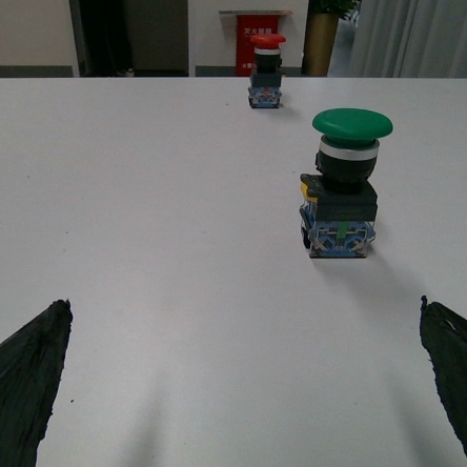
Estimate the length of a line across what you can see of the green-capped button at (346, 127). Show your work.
Physical size ~ 3.8 cm
Edges: (313, 127), (392, 127)
Apparent size = 392 - 313 = 79 px
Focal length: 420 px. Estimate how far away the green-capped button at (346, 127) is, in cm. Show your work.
Depth = focal length * physical size / apparent size = 420 * 3.8 / 79 = 20.2 cm
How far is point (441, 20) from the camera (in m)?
1.172
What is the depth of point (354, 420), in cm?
15.9
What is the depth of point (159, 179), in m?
0.333
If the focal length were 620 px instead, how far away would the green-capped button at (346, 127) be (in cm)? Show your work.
Depth = focal length * physical size / apparent size = 620 * 3.8 / 79 = 29.8 cm
